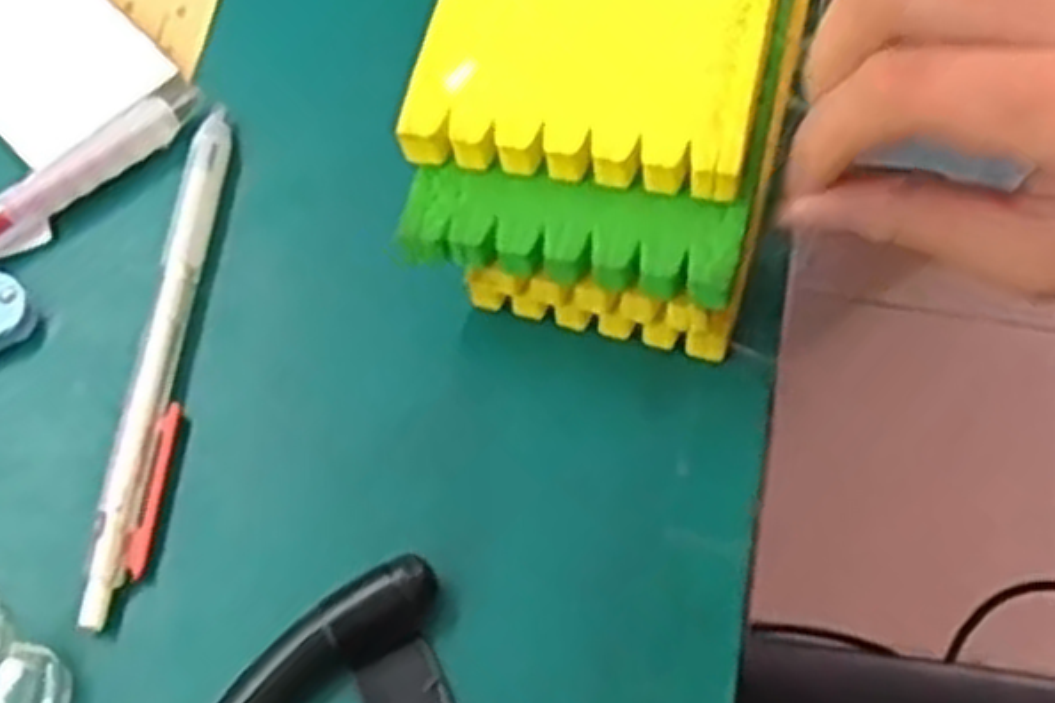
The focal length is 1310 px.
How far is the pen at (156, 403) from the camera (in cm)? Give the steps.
Opposite edges: (212, 110), (100, 634)
True size parallel to the image plane: about 13.5 cm
Size in the image = sqrt((212 - 100)^2 + (634 - 110)^2) = 536 px
Distance from the camera = focal length * true size / size in the image = 1310 * 13.5 / 536 = 33.0 cm
